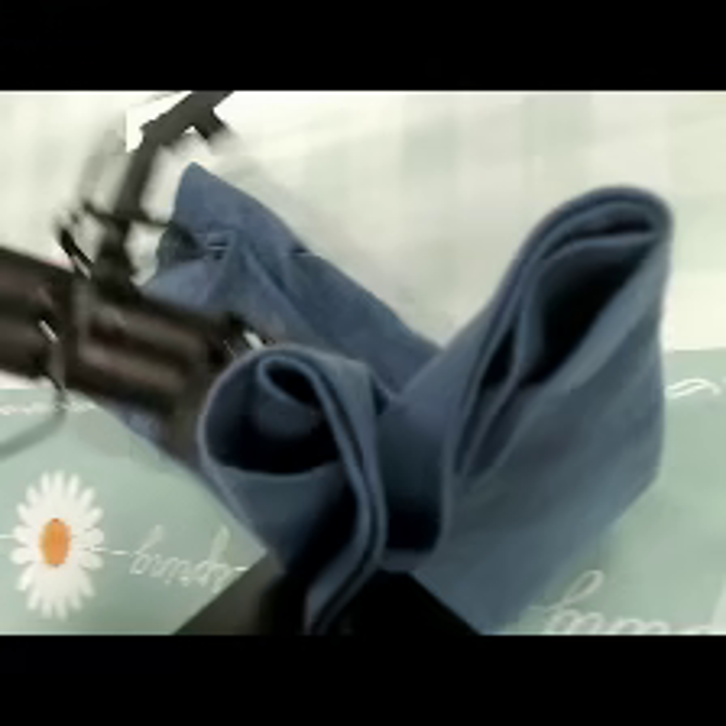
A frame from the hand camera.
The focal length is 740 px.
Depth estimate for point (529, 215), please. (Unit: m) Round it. About 0.43 metres.
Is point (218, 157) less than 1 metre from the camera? Yes.
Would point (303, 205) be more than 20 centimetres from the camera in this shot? Yes.
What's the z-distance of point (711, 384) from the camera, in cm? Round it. About 36 centimetres.
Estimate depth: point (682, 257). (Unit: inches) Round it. About 15 inches.
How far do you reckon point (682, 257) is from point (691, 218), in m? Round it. About 0.02 metres.
